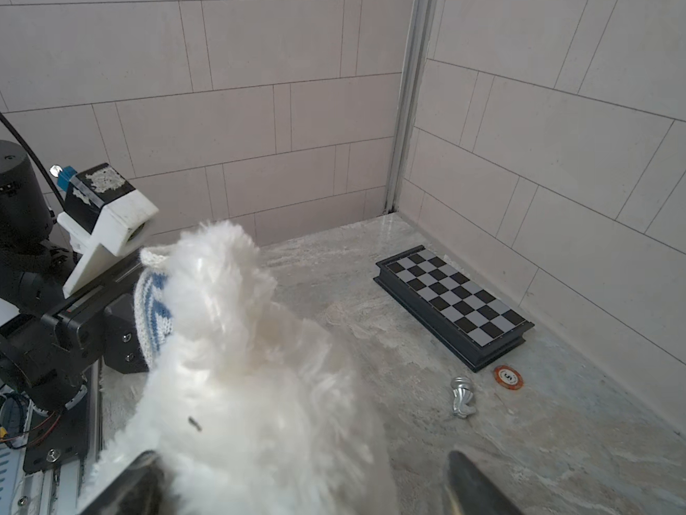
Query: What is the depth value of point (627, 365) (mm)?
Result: Roughly 592mm from the viewpoint.
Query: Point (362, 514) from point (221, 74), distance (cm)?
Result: It comes to 71.8cm.
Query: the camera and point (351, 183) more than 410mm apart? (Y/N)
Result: Y.
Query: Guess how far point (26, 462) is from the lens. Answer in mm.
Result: Around 376mm.
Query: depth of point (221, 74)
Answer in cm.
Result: Estimated at 64.9cm.
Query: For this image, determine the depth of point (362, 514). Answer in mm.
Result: I'd estimate 91mm.
